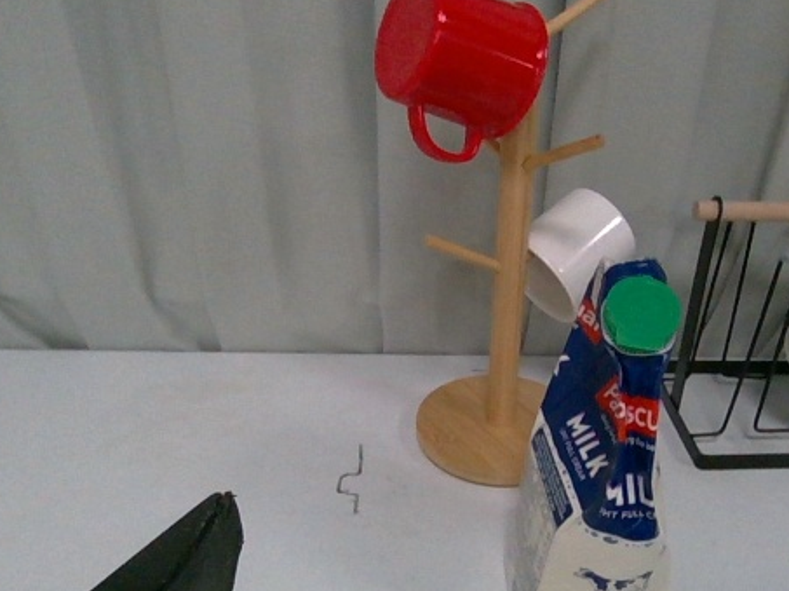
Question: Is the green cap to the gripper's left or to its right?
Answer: right

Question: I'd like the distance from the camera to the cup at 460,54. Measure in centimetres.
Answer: 35.0

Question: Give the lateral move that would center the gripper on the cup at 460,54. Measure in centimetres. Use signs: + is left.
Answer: 0.2

